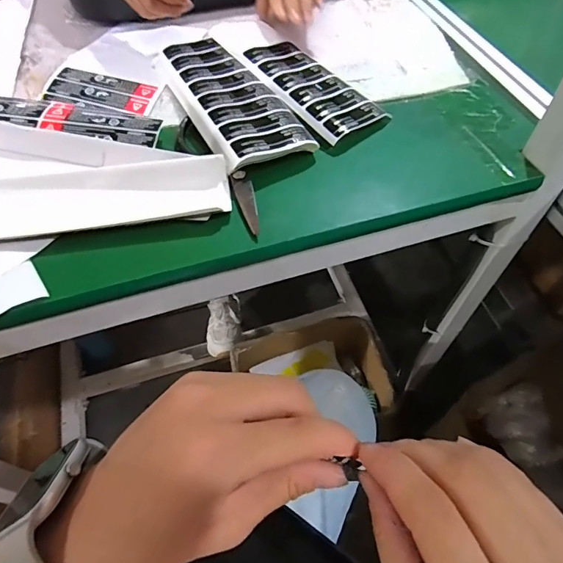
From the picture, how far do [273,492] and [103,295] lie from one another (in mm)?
240

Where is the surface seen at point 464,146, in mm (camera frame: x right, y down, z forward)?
(191, -141, 433)

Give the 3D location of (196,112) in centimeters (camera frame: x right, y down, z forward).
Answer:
(-9.0, -17.8, 43.9)

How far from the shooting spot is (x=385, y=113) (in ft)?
1.486

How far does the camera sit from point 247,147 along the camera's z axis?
0.395 metres

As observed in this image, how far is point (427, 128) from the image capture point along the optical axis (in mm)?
455

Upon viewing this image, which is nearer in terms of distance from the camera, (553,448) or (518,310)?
(553,448)

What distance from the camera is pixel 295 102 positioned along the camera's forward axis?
1.463 feet

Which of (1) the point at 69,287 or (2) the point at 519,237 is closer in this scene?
(1) the point at 69,287

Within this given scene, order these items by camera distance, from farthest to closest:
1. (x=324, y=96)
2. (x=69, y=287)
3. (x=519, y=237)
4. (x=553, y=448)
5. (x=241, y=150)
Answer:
(x=553, y=448)
(x=519, y=237)
(x=324, y=96)
(x=241, y=150)
(x=69, y=287)

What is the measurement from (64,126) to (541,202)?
50.8 cm

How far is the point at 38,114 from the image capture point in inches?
16.92

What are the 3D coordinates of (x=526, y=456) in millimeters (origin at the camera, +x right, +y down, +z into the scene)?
(504, 360, 854)

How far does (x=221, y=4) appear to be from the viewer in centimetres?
63.1

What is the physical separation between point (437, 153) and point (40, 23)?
56.8 centimetres

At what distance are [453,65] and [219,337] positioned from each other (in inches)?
29.98

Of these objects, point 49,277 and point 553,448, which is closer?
point 49,277

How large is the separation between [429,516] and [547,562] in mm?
41

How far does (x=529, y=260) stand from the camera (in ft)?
3.498

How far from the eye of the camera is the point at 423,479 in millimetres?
160

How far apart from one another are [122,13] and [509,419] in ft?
3.377

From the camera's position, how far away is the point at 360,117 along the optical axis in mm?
442

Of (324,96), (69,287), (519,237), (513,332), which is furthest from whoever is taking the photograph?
(513,332)
